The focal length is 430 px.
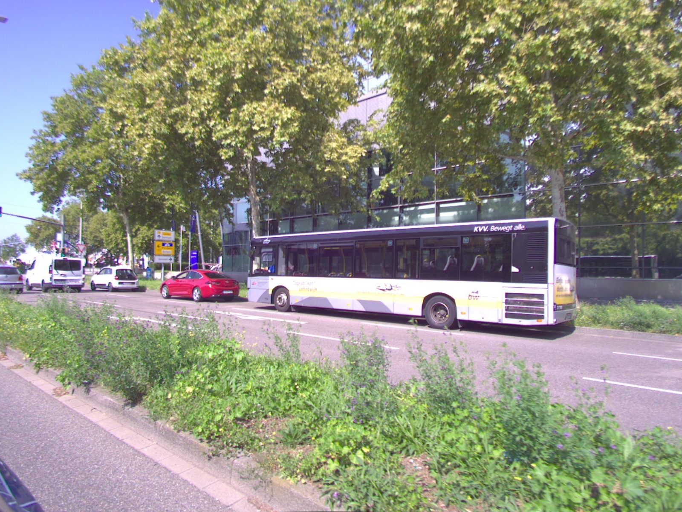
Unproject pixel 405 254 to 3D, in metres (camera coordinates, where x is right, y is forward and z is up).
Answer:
(1.85, 12.28, 0.04)

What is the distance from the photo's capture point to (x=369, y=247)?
47.3 feet

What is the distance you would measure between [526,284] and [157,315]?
33.6ft

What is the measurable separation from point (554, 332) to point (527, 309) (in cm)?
189

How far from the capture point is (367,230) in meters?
12.6

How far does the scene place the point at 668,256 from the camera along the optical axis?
62.1ft

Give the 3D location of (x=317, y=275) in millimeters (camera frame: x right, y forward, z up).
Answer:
(-886, 15786, -713)

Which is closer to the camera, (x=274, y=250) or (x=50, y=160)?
(x=274, y=250)

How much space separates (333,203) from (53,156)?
71.4 ft

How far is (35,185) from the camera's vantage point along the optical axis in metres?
29.1

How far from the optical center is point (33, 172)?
96.3 feet

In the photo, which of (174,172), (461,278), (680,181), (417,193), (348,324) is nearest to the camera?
(461,278)

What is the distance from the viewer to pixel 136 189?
109 ft

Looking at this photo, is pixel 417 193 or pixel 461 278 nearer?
pixel 461 278

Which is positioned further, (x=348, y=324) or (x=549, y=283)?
(x=348, y=324)

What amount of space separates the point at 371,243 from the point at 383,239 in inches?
98.9

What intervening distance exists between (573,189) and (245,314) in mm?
22469

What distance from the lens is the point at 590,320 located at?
11412 mm

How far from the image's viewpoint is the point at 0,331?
24.5 feet

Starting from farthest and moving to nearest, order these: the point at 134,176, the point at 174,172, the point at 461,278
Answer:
1. the point at 134,176
2. the point at 174,172
3. the point at 461,278

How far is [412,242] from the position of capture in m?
13.6

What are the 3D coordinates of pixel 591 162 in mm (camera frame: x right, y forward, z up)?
(7666, 13192, 2774)

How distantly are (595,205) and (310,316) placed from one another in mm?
15526
